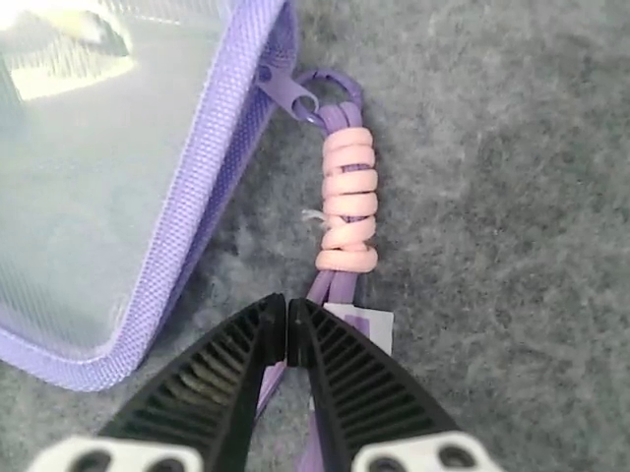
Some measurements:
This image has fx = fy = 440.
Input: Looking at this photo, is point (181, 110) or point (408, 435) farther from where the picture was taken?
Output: point (181, 110)
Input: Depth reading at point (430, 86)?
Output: 14.3 centimetres
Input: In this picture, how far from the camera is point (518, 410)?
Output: 12.8 centimetres
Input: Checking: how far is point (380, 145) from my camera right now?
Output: 14.2 centimetres
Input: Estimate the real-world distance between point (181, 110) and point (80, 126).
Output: 3.5 centimetres
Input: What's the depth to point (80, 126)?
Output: 14.8 centimetres
